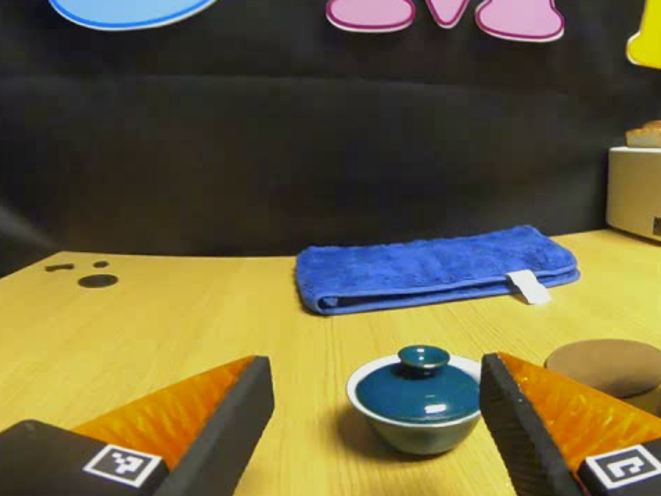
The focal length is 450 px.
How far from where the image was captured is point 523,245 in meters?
0.541

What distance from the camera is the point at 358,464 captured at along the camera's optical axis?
0.718ft

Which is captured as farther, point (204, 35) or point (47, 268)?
point (47, 268)

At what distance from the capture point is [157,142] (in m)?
0.540

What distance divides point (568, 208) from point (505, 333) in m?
0.406

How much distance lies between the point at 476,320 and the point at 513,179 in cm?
32.5

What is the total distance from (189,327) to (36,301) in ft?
0.678

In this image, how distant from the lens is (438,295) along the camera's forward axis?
460 millimetres

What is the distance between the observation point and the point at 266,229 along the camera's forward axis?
0.613m

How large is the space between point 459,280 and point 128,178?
1.469ft

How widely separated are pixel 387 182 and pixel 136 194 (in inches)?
13.79

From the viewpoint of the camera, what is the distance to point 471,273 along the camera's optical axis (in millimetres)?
482

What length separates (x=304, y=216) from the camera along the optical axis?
610 millimetres

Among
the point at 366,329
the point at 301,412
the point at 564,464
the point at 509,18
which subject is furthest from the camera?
the point at 509,18

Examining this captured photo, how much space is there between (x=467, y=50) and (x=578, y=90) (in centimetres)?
20.4

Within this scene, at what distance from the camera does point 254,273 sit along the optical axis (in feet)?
1.916

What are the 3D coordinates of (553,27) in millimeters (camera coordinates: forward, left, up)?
(513, -327, 357)

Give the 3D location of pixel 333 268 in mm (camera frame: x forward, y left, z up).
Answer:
(520, -3, -27)

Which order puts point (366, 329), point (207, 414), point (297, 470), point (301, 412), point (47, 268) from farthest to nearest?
1. point (47, 268)
2. point (366, 329)
3. point (301, 412)
4. point (297, 470)
5. point (207, 414)

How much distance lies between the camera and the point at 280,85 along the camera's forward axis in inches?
20.72

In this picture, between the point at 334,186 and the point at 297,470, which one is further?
the point at 334,186

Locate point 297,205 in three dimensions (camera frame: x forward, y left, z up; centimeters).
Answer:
(60.3, 4.6, 6.4)

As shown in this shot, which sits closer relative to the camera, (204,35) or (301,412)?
(301,412)
